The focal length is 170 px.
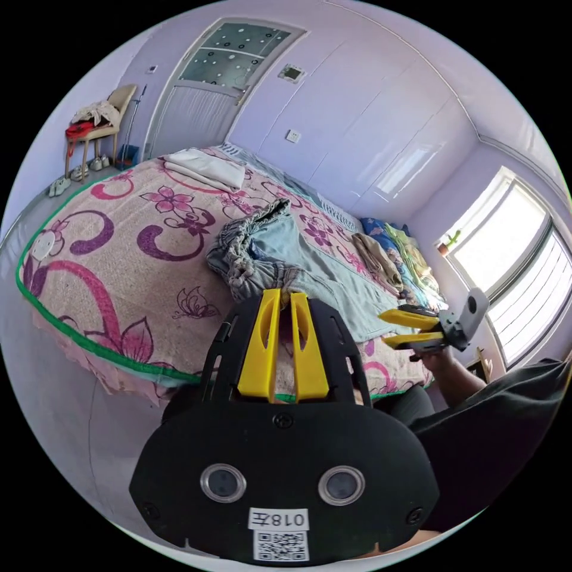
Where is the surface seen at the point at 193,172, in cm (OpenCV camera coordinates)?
(-48.4, -60.8, 65.1)

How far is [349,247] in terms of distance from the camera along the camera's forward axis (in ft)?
4.504

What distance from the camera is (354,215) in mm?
2576

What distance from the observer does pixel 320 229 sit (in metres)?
1.189

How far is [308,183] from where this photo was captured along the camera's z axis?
2.203 m

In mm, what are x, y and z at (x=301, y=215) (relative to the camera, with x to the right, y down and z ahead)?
(101, -546, 1150)

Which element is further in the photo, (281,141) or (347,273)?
(281,141)

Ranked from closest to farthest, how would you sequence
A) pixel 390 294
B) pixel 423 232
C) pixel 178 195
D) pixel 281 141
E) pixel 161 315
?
pixel 161 315 → pixel 178 195 → pixel 390 294 → pixel 281 141 → pixel 423 232

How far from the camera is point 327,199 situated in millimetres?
2244

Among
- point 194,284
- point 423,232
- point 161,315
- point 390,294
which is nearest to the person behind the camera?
point 161,315

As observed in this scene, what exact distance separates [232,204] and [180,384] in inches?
30.70

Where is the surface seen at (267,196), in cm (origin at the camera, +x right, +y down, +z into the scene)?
(-13.4, -64.2, 103.8)

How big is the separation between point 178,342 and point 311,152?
2.638 metres

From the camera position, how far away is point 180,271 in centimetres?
36.6

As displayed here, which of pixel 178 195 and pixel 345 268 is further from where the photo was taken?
pixel 345 268

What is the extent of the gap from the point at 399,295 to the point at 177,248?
175.0cm

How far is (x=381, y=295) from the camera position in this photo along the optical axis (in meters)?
1.124

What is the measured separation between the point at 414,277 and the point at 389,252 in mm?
422

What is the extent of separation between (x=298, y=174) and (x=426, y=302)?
2347mm

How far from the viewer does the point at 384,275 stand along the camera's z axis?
130.8cm

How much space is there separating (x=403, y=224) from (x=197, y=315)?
3590 mm

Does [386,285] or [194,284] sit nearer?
[194,284]

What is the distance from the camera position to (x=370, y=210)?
2498mm
